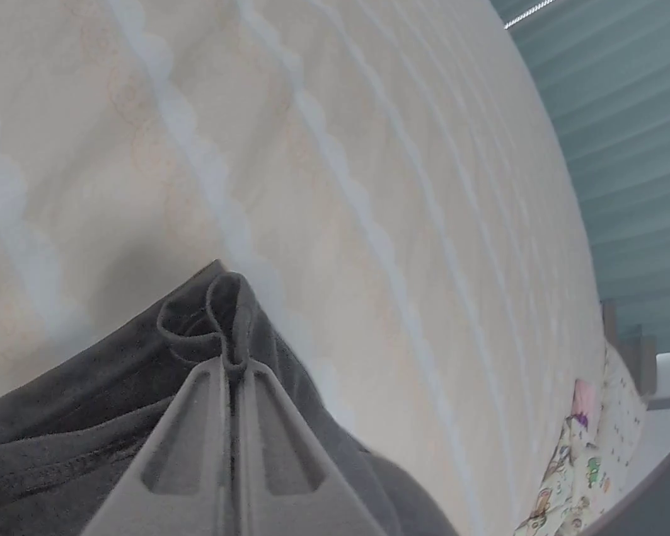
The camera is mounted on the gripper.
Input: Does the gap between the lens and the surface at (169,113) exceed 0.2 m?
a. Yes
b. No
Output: b
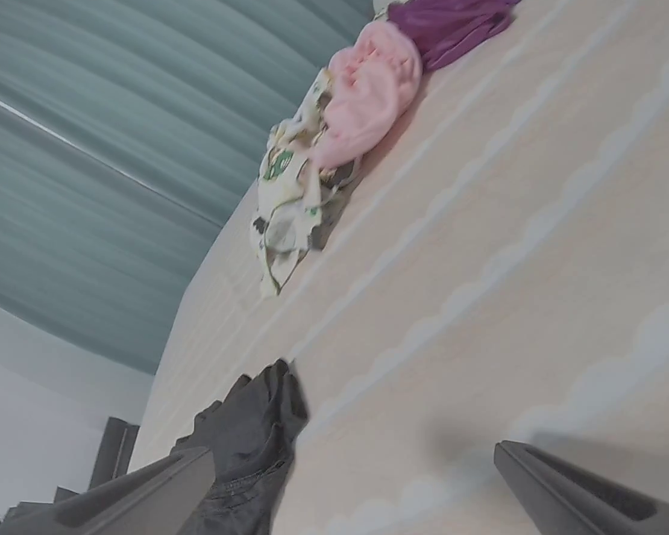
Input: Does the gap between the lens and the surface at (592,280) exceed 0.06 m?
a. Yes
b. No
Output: a
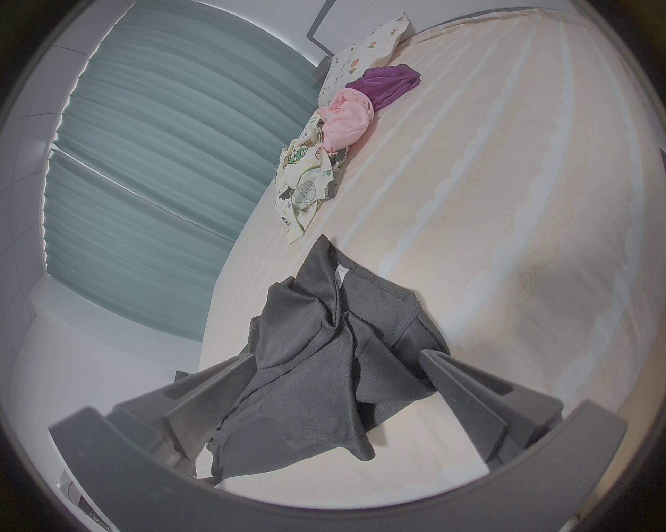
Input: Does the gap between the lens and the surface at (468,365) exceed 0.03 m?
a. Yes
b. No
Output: a
